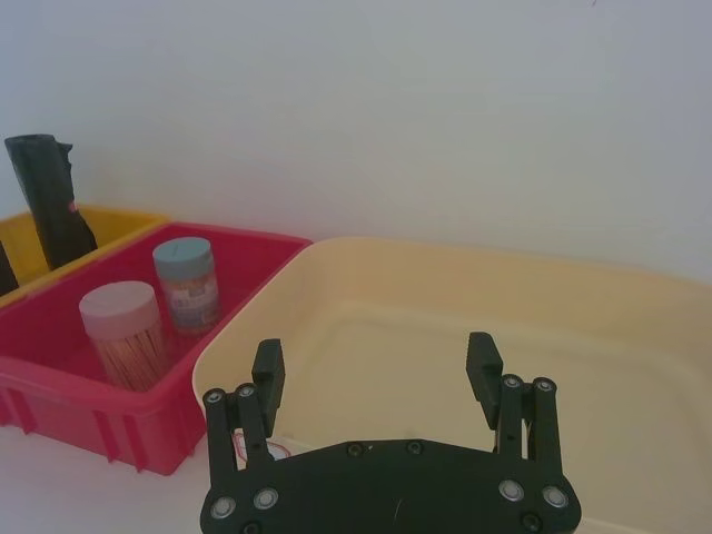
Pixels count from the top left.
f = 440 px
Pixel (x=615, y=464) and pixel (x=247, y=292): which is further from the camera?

pixel (x=247, y=292)

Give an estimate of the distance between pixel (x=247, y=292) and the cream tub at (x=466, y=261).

231 mm

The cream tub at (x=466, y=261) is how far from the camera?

397 mm

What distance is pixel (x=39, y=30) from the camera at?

479 mm

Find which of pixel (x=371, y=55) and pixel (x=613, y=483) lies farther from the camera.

pixel (x=371, y=55)

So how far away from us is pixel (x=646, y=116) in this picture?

343 mm

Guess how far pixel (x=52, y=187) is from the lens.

433 mm

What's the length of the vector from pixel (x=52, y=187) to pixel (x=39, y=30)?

193 mm

